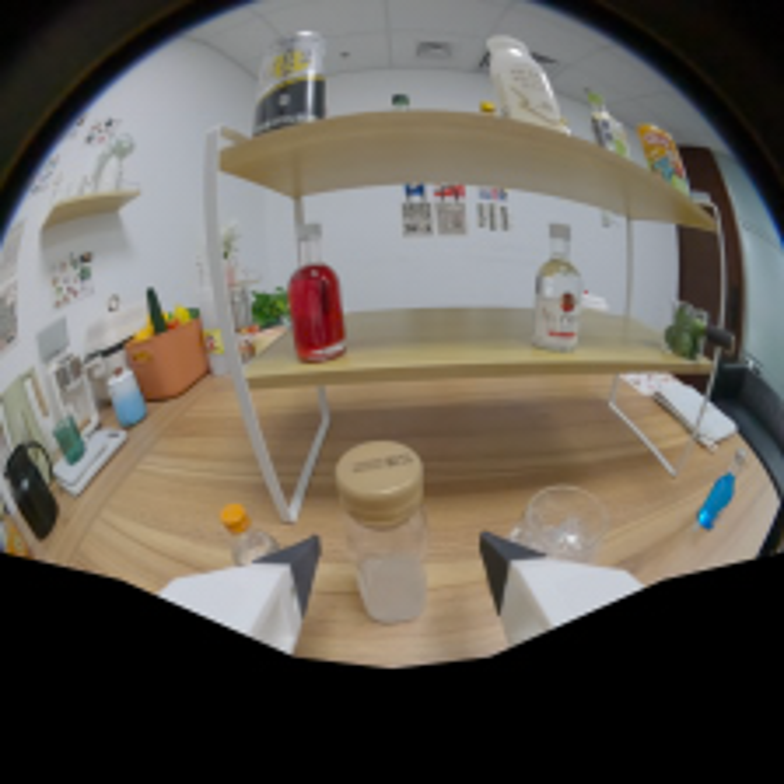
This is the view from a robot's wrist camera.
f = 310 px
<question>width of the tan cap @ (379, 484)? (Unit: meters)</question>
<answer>0.035 meters.</answer>
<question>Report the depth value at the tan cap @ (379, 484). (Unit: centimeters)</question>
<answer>12.1 centimeters.</answer>
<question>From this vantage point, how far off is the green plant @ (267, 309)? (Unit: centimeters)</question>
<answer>129.7 centimeters.</answer>
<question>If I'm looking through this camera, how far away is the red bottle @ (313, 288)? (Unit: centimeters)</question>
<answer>19.4 centimeters.</answer>
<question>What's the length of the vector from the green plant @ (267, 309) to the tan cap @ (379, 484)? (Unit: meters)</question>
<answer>1.375 meters.</answer>
